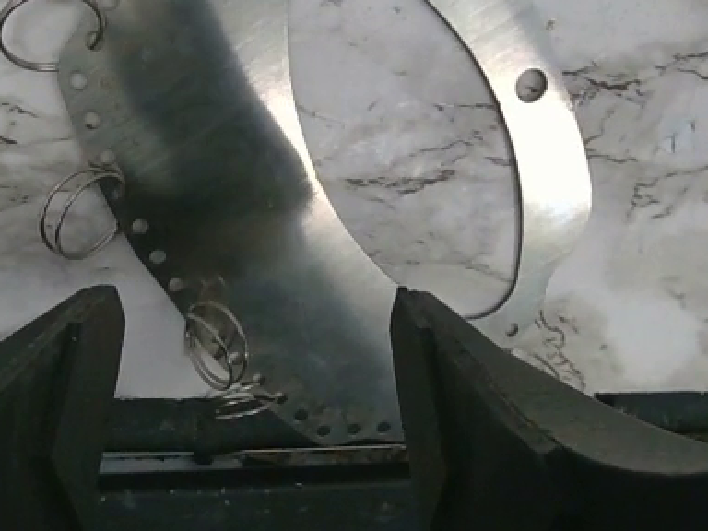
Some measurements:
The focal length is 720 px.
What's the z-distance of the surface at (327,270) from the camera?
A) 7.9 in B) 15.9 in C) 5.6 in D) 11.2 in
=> A)
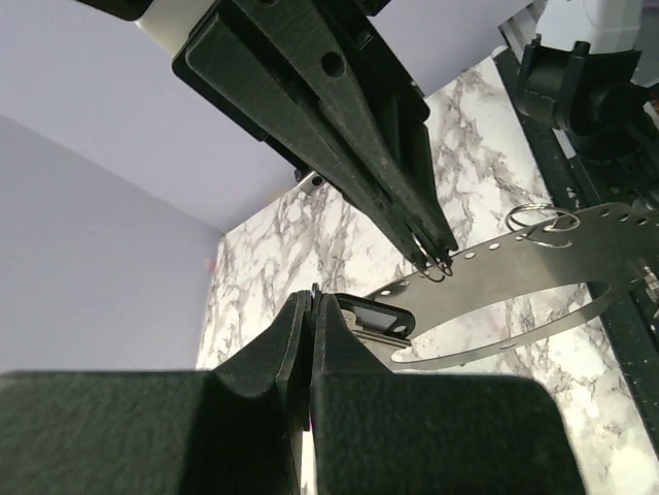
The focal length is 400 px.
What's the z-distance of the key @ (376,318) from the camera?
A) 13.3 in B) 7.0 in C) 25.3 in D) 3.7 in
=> B)
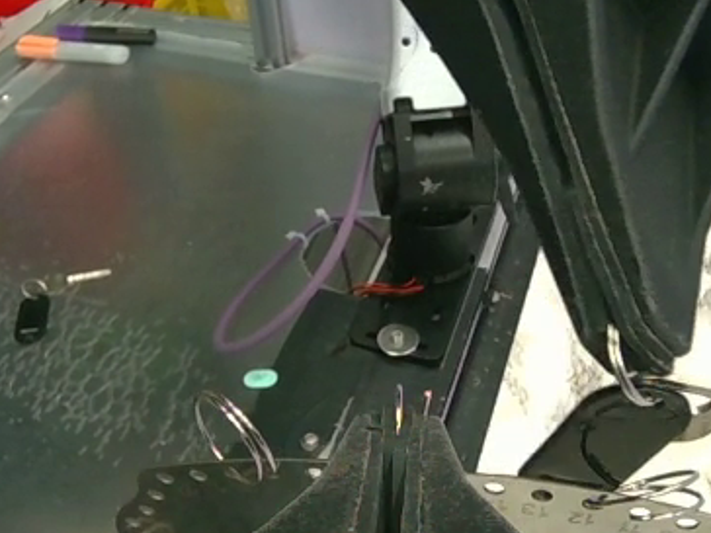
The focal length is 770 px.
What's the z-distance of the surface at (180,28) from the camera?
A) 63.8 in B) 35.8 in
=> B)
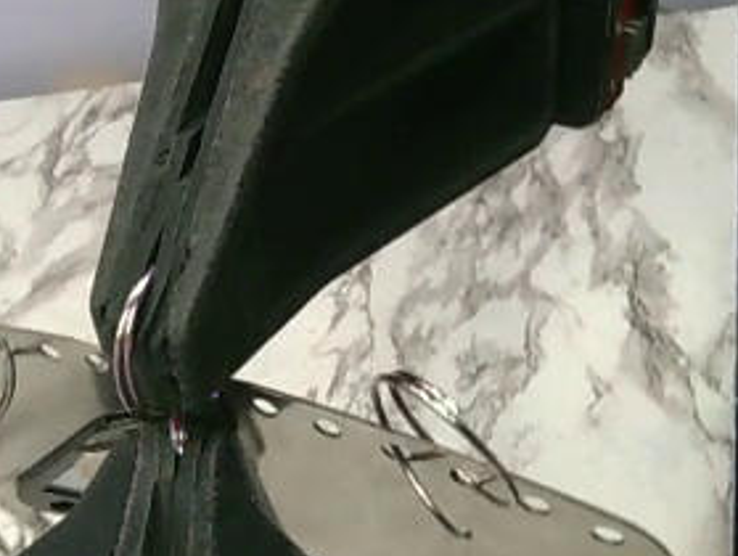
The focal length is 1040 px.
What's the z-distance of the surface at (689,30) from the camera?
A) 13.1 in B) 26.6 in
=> B)
